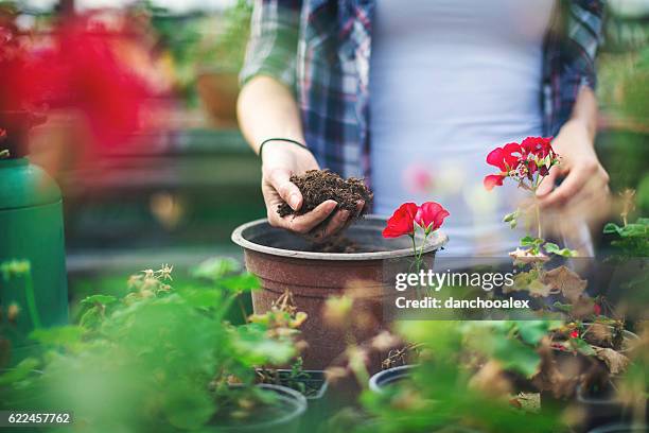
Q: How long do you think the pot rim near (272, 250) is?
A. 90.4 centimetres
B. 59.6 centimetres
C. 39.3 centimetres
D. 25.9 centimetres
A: D. 25.9 centimetres
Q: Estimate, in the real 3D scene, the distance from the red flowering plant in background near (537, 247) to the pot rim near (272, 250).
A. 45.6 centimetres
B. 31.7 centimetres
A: B. 31.7 centimetres
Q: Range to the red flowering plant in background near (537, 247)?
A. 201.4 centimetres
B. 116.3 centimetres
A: B. 116.3 centimetres
